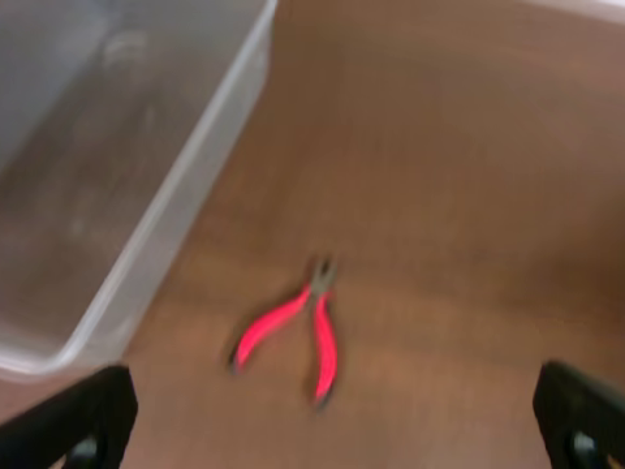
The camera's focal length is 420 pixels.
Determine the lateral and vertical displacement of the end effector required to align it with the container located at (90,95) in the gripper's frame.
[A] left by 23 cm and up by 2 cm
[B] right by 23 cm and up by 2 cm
[A] left by 23 cm and up by 2 cm
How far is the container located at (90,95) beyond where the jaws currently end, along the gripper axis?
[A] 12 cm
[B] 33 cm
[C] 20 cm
[B] 33 cm
